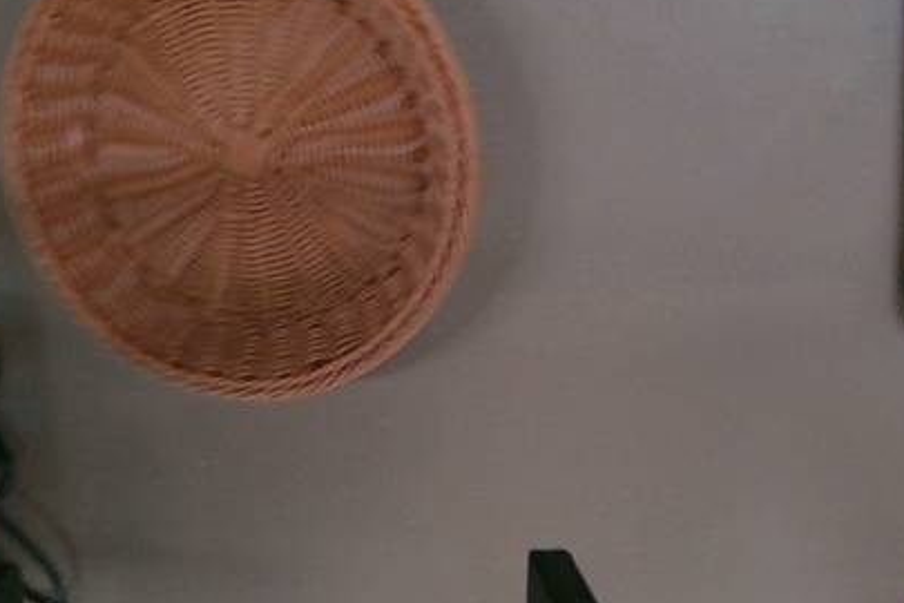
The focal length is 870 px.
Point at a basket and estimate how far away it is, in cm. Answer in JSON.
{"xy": [242, 128], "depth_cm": 54.2}
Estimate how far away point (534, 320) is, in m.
0.56
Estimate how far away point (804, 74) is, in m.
0.50
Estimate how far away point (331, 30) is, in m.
0.52
